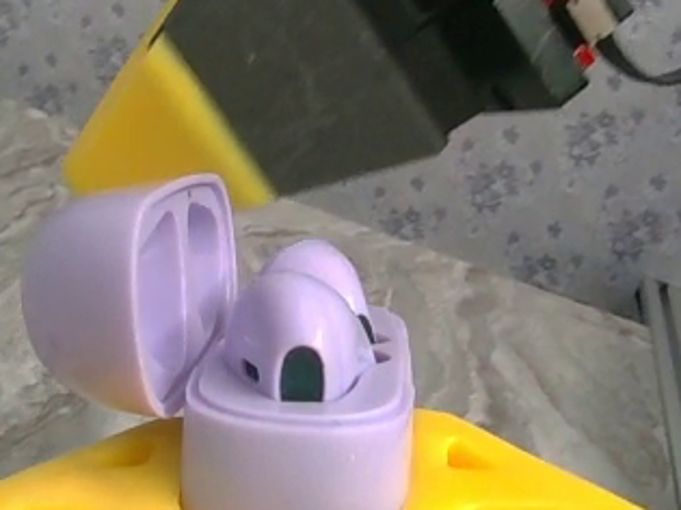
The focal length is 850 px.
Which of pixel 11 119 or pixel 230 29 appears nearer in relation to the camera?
pixel 230 29

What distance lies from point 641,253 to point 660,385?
0.491 ft

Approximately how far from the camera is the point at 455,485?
0.247 ft

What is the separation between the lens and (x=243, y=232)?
0.596 m

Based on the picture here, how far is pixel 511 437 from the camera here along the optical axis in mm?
491

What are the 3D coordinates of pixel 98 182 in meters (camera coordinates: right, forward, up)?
(-0.041, 0.140, 0.012)

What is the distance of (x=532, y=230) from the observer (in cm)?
71.0

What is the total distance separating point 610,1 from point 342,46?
0.152ft

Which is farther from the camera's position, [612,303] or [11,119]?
[612,303]

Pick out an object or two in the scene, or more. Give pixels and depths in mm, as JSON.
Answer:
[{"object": "glossy lavender earbud", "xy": [301, 333], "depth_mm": 68}, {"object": "small lavender plastic charging case", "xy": [295, 500], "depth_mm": 66}, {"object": "domed lid", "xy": [135, 292], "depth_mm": 67}]

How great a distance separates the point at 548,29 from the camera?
13.8cm

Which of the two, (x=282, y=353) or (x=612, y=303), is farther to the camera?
(x=612, y=303)

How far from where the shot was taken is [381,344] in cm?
8.0

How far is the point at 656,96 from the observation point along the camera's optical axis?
64.2cm

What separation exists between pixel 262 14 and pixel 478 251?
609 mm

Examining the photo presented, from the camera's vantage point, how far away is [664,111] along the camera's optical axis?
646 mm

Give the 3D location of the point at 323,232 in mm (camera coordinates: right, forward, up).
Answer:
(-13, 628, 18)
